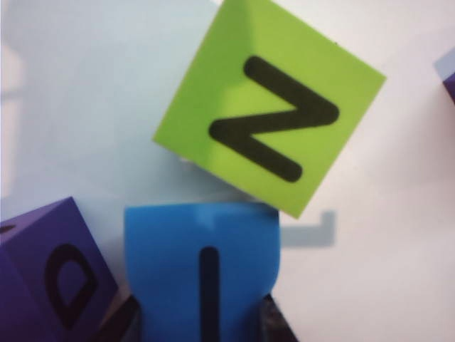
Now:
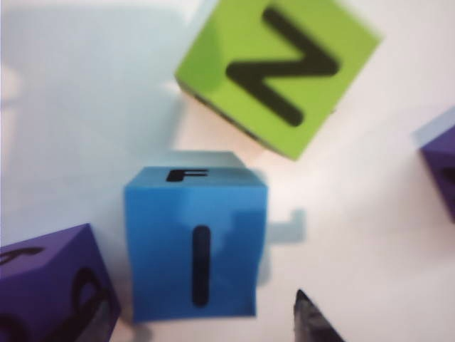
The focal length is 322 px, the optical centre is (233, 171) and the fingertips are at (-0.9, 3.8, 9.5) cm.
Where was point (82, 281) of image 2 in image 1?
[63, 258]
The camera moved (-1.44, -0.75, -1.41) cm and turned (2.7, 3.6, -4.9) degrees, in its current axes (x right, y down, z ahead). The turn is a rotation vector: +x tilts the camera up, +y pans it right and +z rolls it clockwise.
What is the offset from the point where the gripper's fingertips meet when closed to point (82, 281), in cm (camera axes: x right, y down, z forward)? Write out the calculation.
Match in image 1: (63, 258)
Lens distortion: small
Without the rotation = (63, 258) rotated by (-2.7, -3.6, 4.9) degrees = (26, 261)
Parallax in x = 26 - 82 = -56 px
Pixels from centre = 26 - 233 = -207 px
Depth = (focal length × move right - pixels from centre × move ahead) / parallax = (322 × (-1.44) - (-207) × (-1.41)) / (-56) = (-463.68 - 291.87) / (-56) = -755.55 / (-56) = 13.5 cm
Right of the camera = (x - centre x) × depth / focal length = (82 - 233) × 13.5 / 322 = -6.3 cm
Down from the camera = (y - centre y) × depth / focal length = (281 - 171) × 13.5 / 322 = 4.6 cm
Offset = (right, down, depth) - fingertips = (-6.3, 4.6, 13.5) - (-0.9, 3.8, 9.5) = (-5.4, 0.8, 4.0) cm
Between the fingers? no
